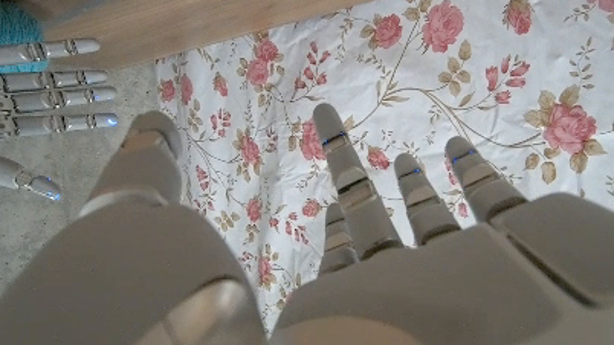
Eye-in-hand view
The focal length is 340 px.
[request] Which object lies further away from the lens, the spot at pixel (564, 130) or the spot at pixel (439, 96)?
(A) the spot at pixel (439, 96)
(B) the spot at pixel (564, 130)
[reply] (A) the spot at pixel (439, 96)
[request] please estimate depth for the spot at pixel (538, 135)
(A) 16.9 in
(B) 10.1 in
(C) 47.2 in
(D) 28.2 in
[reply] (A) 16.9 in
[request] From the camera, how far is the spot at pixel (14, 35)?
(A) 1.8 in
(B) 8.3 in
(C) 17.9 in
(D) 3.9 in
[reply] (C) 17.9 in
